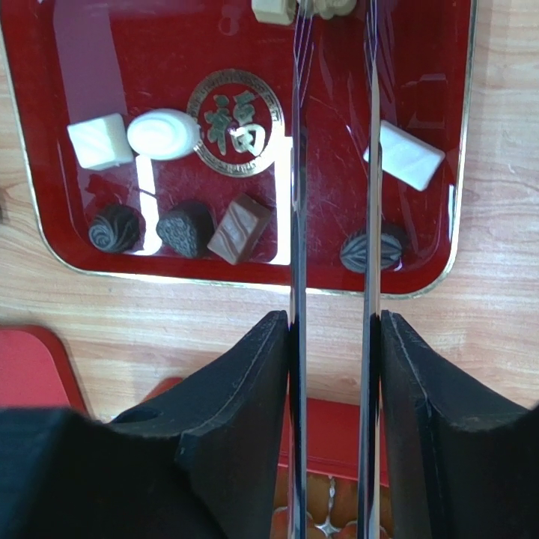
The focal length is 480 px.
Operator: Is there more horizontal room between the tray at [110, 57] and the left edge of the photo than between it and the right edge?
Robot: no
Operator: Which way should the gripper move sideways to back away from the white cube at [100, 143], right or left, from the camera's view?
Robot: right
Operator: If the camera had to face the tray at [110, 57] squarely, which way would it rotate, left or right?
Robot: left
Operator: If the goal is to get the white cube at [100, 143] farther from the photo's vertical midline, should I tap its right or left side?
Robot: right
